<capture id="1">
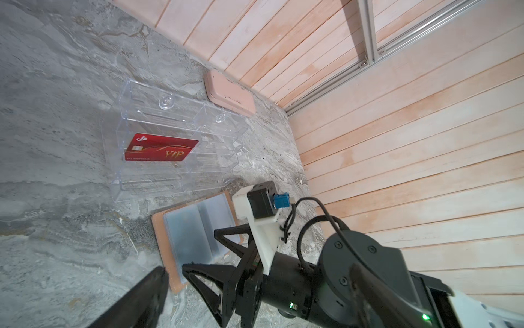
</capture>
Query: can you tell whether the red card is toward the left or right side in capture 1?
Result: left
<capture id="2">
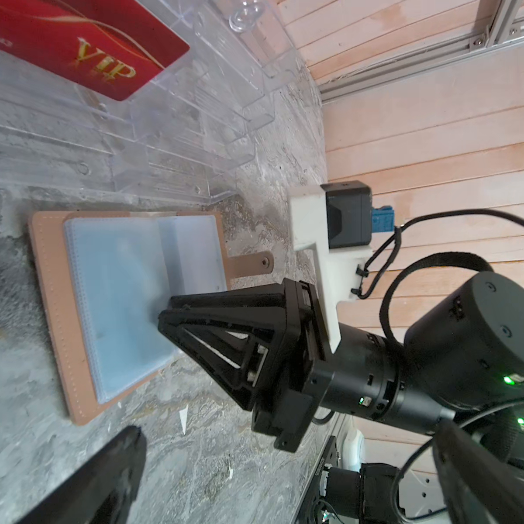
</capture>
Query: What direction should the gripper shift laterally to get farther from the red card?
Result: right
